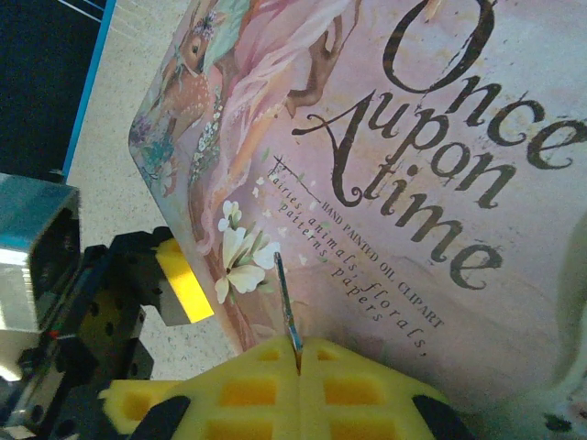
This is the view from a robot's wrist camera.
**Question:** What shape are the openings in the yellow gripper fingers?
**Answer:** Roughly rectangular

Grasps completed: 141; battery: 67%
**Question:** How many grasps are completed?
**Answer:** 141 grasps

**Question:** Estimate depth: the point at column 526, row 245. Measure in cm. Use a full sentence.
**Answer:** From the viewpoint of this photo, the point at column 526, row 245 is 7.0 cm away.

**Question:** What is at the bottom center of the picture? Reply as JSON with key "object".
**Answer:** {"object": "yellow gripper fingers"}

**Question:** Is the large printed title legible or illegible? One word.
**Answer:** Legible

